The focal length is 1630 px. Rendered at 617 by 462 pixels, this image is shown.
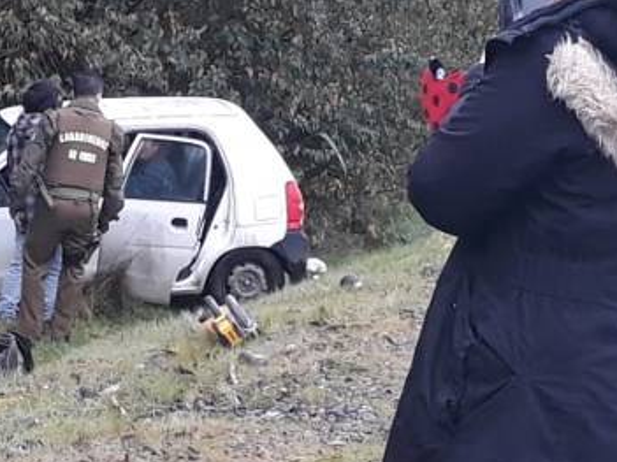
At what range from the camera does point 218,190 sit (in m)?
12.0

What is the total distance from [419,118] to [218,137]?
479 centimetres

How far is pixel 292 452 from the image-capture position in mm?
6278

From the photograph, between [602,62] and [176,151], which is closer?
[602,62]

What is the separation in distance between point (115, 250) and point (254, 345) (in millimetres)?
3986

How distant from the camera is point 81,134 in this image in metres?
10.4

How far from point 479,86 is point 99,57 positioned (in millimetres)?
10884

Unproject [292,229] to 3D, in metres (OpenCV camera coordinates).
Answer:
(-0.12, -0.01, 12.29)

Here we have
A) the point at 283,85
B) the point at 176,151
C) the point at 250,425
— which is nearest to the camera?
the point at 250,425

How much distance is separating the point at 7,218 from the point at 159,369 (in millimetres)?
4184

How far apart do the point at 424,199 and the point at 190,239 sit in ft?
29.8

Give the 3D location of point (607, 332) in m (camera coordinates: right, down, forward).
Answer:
(0.51, 0.17, 2.87)

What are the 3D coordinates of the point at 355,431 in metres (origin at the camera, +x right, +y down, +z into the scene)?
(0.18, 0.80, 6.58)

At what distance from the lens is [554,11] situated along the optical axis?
2.92 m

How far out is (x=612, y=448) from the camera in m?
2.88

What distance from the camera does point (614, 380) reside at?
9.41 feet

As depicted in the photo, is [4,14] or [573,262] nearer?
[573,262]

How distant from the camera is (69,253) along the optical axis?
1072cm

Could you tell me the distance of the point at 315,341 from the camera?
8077 mm

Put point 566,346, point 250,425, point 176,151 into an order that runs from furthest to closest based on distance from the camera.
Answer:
1. point 176,151
2. point 250,425
3. point 566,346

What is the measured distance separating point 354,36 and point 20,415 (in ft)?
29.6

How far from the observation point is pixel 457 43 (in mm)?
17301

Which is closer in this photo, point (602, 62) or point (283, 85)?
point (602, 62)
